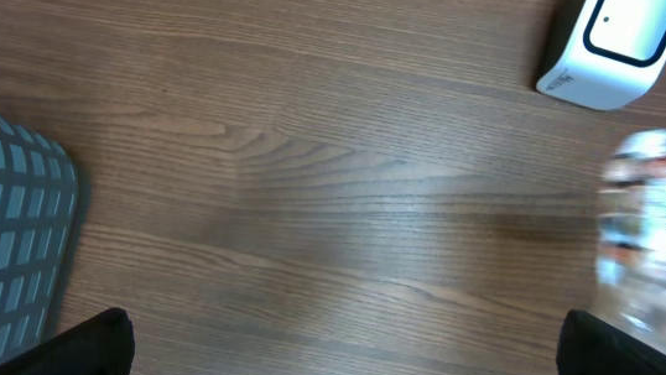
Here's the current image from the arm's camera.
- the spot at pixel (474, 373) depth: 15.6 inches
- the spot at pixel (6, 21) depth (from camera): 16.5 inches
- estimated depth of the spot at pixel (99, 4): 16.6 inches
- measured depth of the spot at pixel (74, 208): 15.1 inches
- lens-to-spot at pixel (506, 363) distance: 15.6 inches
